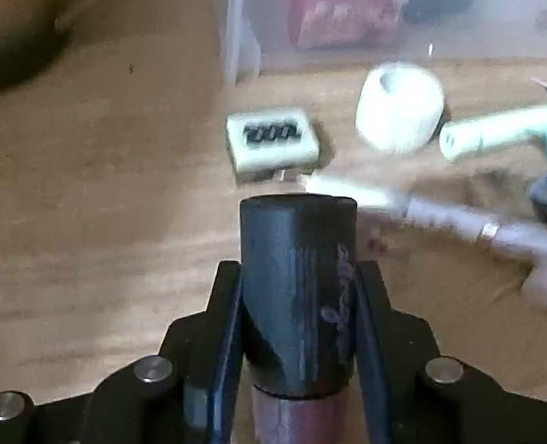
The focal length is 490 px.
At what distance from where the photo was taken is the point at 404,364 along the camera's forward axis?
0.082 metres

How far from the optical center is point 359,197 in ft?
0.599

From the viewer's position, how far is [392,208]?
0.588 feet

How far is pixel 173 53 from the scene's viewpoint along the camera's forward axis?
0.251 metres

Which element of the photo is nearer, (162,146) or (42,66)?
(162,146)

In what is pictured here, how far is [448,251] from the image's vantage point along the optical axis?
0.616ft

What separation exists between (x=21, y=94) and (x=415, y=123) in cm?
19.4

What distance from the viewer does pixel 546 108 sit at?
0.227 m

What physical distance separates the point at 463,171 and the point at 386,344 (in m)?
0.151

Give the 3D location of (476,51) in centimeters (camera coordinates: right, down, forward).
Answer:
(12.1, -9.9, 26.1)

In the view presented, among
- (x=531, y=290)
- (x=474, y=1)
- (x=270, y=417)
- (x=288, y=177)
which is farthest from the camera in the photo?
(x=474, y=1)

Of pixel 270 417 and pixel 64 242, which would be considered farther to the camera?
pixel 64 242

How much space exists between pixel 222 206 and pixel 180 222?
1.8 cm

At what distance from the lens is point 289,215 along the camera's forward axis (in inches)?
3.77

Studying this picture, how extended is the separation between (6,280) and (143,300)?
5.4 centimetres

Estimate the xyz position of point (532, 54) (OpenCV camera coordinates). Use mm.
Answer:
(167, -104, 271)

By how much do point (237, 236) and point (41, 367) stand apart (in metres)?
0.087

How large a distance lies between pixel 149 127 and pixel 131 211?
48 mm

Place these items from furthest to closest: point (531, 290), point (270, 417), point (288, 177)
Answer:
point (288, 177) → point (531, 290) → point (270, 417)

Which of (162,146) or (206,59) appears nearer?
(162,146)

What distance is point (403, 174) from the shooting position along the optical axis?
0.693 feet

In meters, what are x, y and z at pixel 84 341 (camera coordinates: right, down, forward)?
(-0.064, 0.042, 0.156)

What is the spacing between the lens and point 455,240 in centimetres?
19.1
